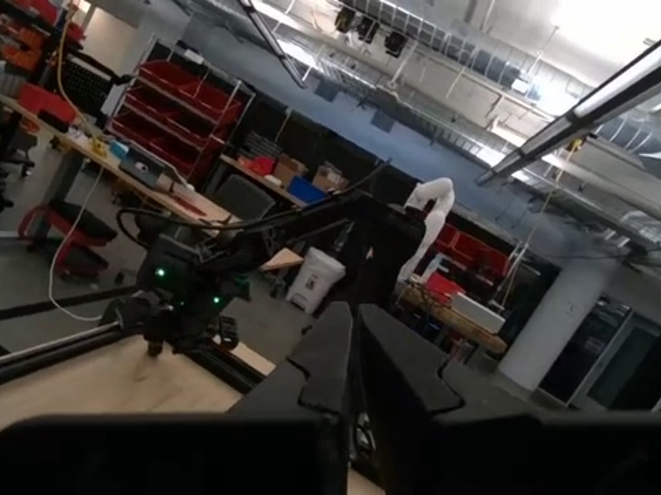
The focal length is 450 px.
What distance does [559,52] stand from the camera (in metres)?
3.33

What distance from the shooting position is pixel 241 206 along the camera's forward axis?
3.00 m

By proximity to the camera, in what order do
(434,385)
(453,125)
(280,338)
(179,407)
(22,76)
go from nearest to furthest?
(434,385)
(179,407)
(22,76)
(280,338)
(453,125)

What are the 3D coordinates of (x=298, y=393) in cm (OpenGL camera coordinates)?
(-0.5, -2.1, -6.3)

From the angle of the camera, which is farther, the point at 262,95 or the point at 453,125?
the point at 262,95

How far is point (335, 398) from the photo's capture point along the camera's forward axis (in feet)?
0.21

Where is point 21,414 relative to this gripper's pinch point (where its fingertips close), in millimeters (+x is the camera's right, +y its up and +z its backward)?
(-349, -165, -366)

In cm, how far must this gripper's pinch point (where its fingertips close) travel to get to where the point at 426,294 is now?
249.0

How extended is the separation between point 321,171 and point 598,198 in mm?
2772

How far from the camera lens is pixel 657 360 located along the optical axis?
652 millimetres

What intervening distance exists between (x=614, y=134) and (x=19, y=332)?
13.193 ft

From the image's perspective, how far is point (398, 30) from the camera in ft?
13.04

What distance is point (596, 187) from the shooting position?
4.07 metres

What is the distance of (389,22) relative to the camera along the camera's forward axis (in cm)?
394.7

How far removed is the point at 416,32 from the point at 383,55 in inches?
24.31

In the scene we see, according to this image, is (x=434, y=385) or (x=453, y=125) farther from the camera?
(x=453, y=125)

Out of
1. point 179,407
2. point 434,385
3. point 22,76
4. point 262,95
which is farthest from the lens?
point 262,95

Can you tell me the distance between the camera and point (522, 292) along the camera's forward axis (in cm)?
514.5

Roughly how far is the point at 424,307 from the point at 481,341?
34.2 centimetres

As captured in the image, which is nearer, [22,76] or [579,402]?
[22,76]

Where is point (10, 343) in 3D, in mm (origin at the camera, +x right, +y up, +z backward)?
(-1454, -435, -1951)

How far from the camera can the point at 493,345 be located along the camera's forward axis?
7.608ft

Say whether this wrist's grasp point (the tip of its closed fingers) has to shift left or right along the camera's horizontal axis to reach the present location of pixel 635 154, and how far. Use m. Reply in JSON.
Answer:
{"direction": "right", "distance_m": 2.270}

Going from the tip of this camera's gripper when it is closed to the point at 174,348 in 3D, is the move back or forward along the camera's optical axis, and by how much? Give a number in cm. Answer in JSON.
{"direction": "forward", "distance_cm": 63.5}

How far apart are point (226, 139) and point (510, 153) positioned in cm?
302.5

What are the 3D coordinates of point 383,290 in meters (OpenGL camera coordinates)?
(0.085, -0.070, -0.724)

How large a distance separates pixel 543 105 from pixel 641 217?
164.1 cm
